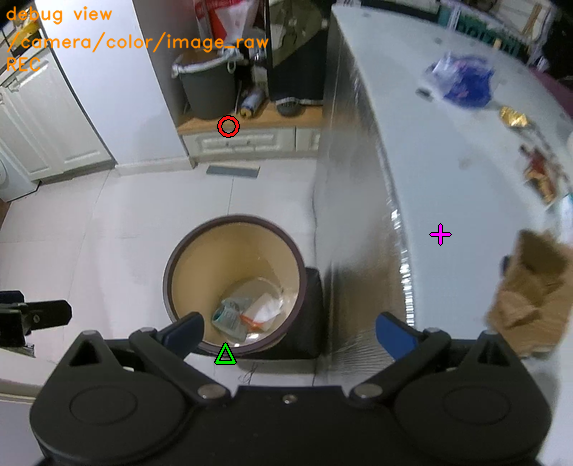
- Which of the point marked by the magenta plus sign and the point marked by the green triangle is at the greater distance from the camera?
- The point marked by the green triangle.
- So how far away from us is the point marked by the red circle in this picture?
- 99.3cm.
